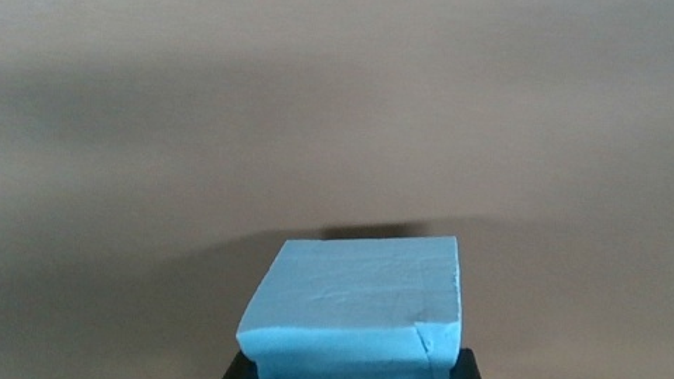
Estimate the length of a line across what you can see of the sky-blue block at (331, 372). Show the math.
Actual size ≈ 5.1 cm
Opposite edges: (260, 372), (448, 372)
Size in the image = 448 - 260 = 188 px
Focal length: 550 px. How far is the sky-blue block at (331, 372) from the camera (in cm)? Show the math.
Depth = focal length · actual size / size in the image = 550 · 5.1 / 188 = 14.9 cm
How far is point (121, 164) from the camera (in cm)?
20.7
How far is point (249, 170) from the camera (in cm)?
20.9
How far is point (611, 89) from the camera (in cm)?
20.1
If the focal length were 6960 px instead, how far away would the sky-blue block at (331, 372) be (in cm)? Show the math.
Depth = focal length · actual size / size in the image = 6960 · 5.1 / 188 = 188.8 cm
